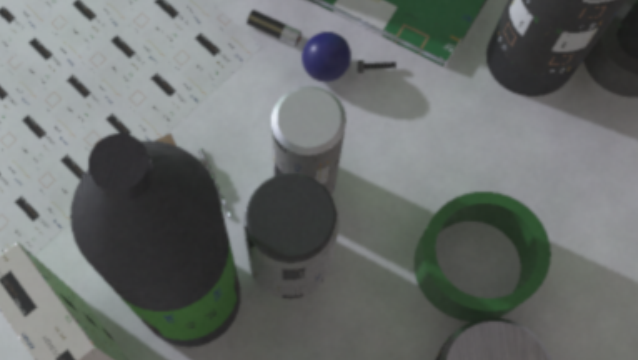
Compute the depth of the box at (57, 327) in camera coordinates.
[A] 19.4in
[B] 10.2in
[A]
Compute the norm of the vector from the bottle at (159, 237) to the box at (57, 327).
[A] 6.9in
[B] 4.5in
[B]
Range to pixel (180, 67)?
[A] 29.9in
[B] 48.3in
[A]
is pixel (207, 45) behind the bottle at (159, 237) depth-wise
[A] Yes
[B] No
[A]
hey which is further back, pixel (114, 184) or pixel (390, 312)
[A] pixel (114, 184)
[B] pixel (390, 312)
[B]
